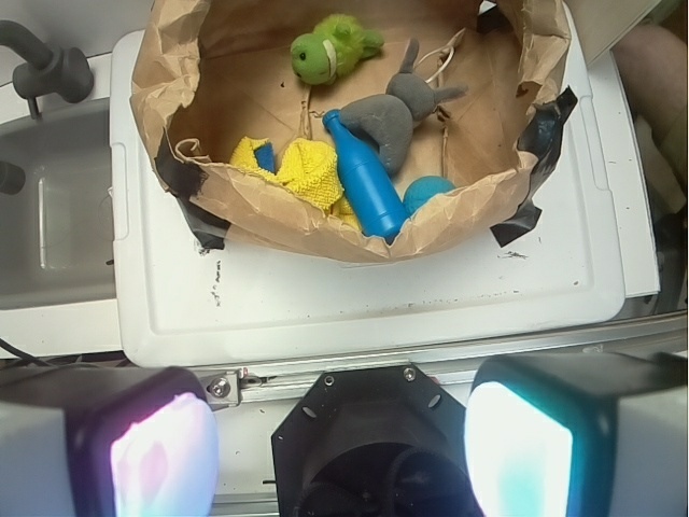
Checking: how far is the grey plush located at 398,113 from my camera right now? Roughly is fine. Tell me briefly.
I'd say 25cm.
From the camera's point of view, is the green animal located at 328,52 more than 10cm away?
yes
distance from camera to the surface at 236,480? Roughly is fine. Tell me briefly.
Its depth is about 27cm.
How far from the camera would you say the white tray located at 354,306 is? Roughly is fine. Tell me briefly.
27cm.
How far is the blue bottle located at 361,179 from where the picture was taken? Roughly is fine. Tell me briefly.
I'd estimate 25cm.
